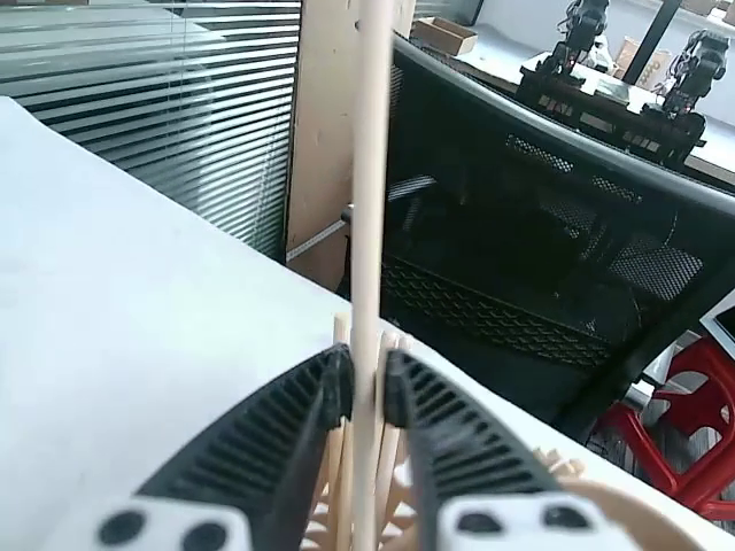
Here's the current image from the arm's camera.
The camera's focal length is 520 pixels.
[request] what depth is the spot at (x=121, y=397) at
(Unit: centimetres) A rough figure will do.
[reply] 35 centimetres
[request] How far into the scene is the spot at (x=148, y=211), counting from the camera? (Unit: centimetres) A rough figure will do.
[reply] 51 centimetres
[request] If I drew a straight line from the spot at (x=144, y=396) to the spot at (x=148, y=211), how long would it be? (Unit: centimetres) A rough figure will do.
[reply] 22 centimetres
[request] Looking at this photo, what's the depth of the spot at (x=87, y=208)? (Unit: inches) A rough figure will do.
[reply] 19 inches
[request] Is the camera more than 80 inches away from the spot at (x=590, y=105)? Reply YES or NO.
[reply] NO
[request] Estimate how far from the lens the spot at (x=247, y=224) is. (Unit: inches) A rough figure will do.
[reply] 49 inches
